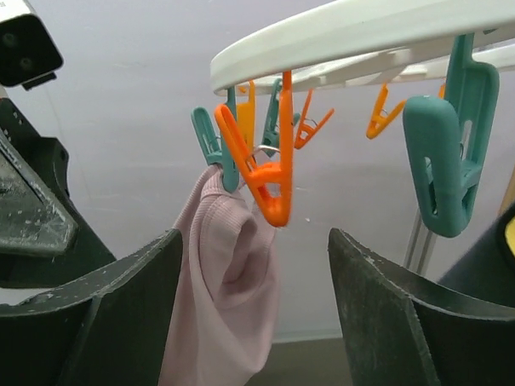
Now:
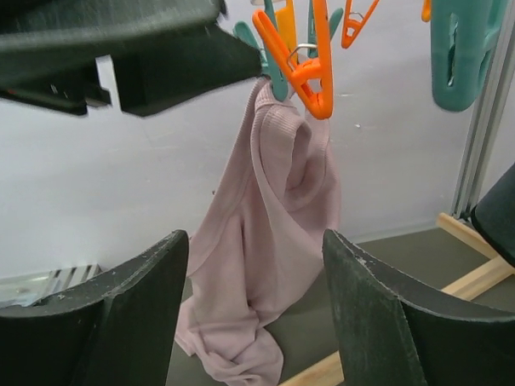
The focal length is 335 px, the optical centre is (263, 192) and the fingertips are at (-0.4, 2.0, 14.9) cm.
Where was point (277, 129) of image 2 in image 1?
[221, 221]
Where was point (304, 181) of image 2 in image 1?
[243, 276]
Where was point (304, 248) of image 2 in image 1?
[232, 356]
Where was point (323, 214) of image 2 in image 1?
[258, 317]
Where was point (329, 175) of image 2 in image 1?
[269, 274]
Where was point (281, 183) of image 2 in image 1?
[217, 279]
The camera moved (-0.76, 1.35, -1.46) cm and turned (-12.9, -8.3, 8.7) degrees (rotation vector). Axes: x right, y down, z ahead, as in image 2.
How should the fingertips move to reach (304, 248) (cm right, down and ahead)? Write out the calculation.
Same point in image 1: (232, 356)
Lens distortion: small, but the shift is too small to rely on once the turn is undone
Depth by eye ≈ 31.7 cm
Right of the camera = (x − centre x) × depth / focal length = (304 − 263) × 31.7 / 335 = 3.9 cm
Down from the camera = (y − centre y) × depth / focal length = (248 − 192) × 31.7 / 335 = 5.3 cm
Offset = (right, down, depth) − fingertips = (3.9, 5.3, 31.7) − (-0.4, 2.0, 14.9) = (4.3, 3.3, 16.8) cm
Would the fingertips close on that exact spot? no
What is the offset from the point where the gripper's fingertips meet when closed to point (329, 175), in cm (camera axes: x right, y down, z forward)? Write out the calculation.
Same point in image 1: (269, 274)
Lens distortion: small, but the shift is too small to rely on once the turn is undone
Depth by eye ≈ 32.7 cm
Right of the camera = (x − centre x) × depth / focal length = (329 − 263) × 32.7 / 335 = 6.4 cm
Down from the camera = (y − centre y) × depth / focal length = (175 − 192) × 32.7 / 335 = -1.7 cm
Offset = (right, down, depth) − fingertips = (6.4, -1.7, 32.7) − (-0.4, 2.0, 14.9) = (6.8, -3.7, 17.8) cm
Would the fingertips close on that exact spot? no
